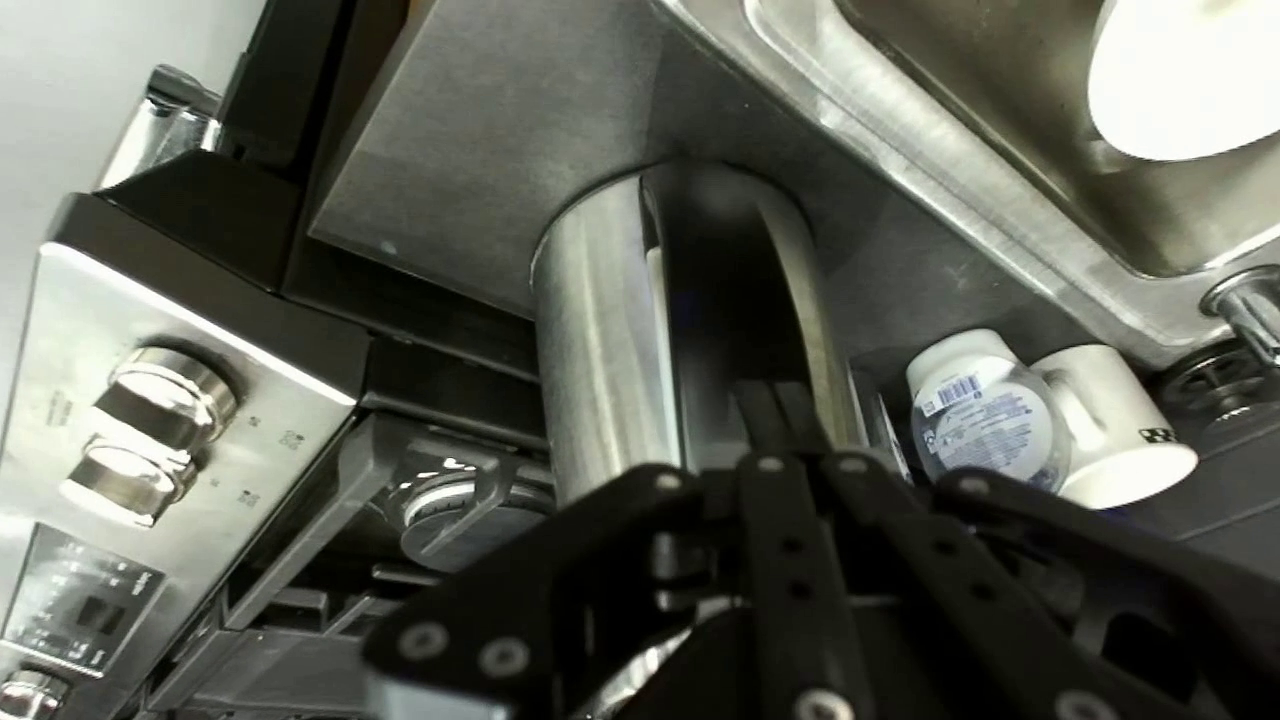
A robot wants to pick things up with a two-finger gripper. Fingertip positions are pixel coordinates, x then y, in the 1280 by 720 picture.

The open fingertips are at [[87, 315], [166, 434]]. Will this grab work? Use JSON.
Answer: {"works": true}

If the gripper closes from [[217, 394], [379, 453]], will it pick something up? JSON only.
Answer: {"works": false, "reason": "finger_hits_object"}

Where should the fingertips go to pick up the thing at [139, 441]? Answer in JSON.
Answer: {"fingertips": [[88, 356], [260, 418]]}

